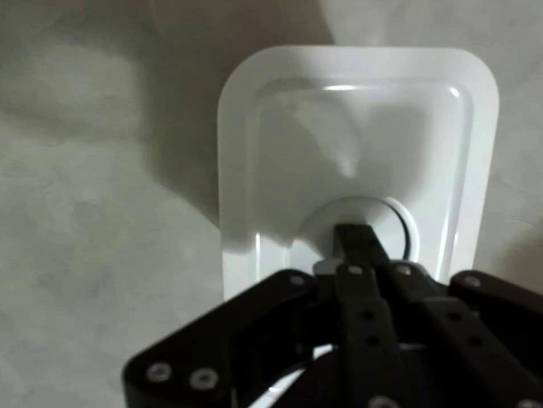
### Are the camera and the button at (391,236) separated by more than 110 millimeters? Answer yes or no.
Yes.

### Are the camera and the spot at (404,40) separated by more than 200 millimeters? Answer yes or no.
Yes.

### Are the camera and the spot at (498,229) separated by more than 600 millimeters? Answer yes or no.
No.

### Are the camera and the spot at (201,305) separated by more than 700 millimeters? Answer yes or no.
No.

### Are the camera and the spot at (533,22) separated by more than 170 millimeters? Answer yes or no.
Yes.

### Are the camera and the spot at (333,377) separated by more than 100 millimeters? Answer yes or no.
No.

